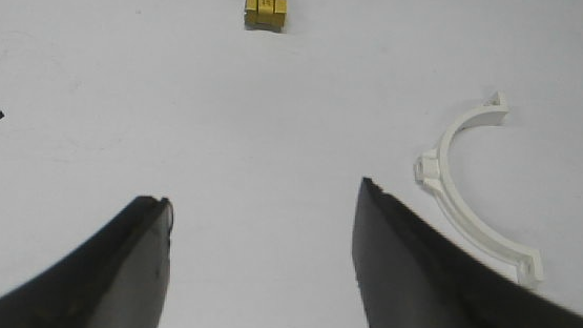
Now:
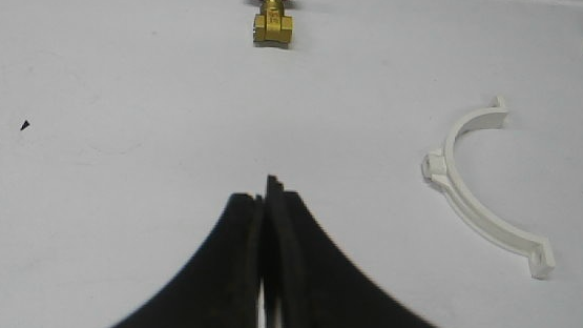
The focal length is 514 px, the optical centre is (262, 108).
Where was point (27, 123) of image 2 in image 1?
[2, 114]
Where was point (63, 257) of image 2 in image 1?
[39, 264]
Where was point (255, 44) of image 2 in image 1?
[246, 27]
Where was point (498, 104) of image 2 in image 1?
[498, 101]
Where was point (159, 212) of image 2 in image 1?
hidden
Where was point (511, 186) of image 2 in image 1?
[504, 190]
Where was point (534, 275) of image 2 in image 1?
hidden
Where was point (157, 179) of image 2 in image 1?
[138, 178]
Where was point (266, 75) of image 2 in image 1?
[256, 62]
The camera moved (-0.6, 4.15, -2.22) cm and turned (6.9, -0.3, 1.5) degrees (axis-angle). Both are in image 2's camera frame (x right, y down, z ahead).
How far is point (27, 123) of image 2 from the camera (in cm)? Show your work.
Match in image 1: (2, 114)
Lens distortion: small
Corrected for the turn = (2, 114) rotated by (-6.9, 0.3, -1.5) degrees = (4, 183)
Disparity in y = 183 - 123 = 60 px
Pixels from centre = 183 - 108 = 75 px
Depth = (focal length × move down - pixels from centre × move ahead) / disparity = (514 × 4.15 - 75 × (-2.22)) / 60 = (2133.1 - (-166.5)) / 60 = 2299.6 / 60 = 38.3 cm
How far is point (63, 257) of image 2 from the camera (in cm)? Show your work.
Match in image 1: (39, 264)
Lens distortion: small
Corrected for the turn = (39, 264) rotated by (-6.9, 0.3, -1.5) degrees = (37, 340)
Disparity in y = 340 - 257 = 83 px
Pixels from centre = 340 - 108 = 232 px
Depth = (focal length × move down - pixels from centre × move ahead) / disparity = (514 × 4.15 - 232 × (-2.22)) / 83 = (2133.1 - (-515.04)) / 83 = 2648.14 / 83 = 31.9 cm
